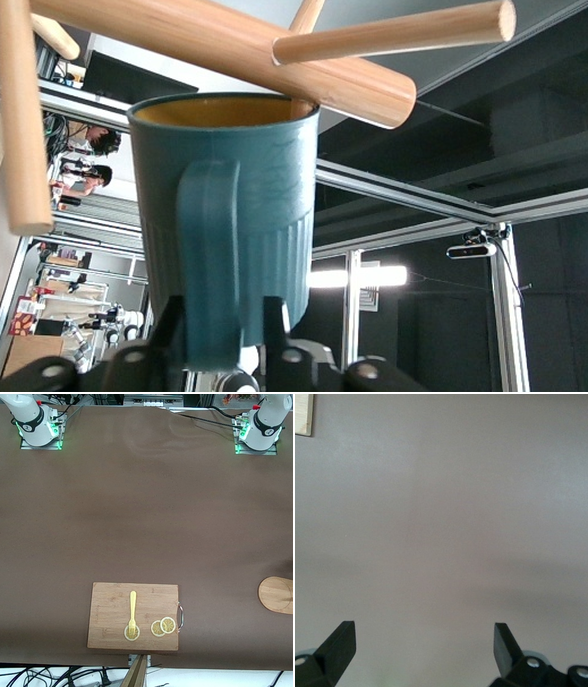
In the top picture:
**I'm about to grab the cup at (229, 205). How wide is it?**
To fit around the cup at (229, 205), the fingers should spread 6.0 cm.

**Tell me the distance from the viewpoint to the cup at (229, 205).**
The distance from the camera to the cup at (229, 205) is 12.5 cm.

